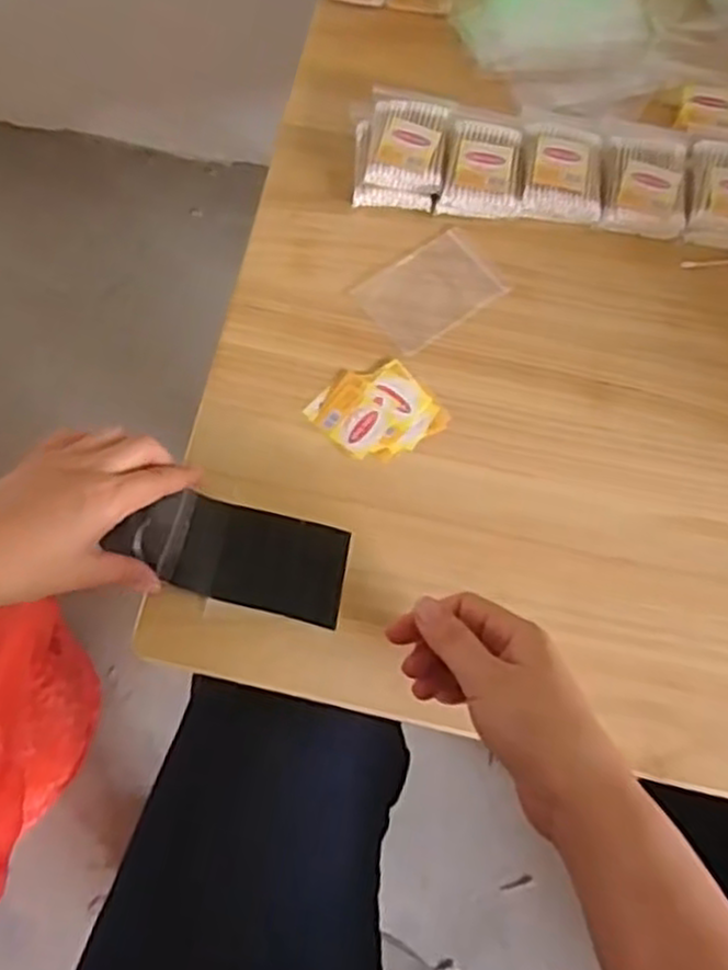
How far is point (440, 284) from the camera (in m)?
0.604
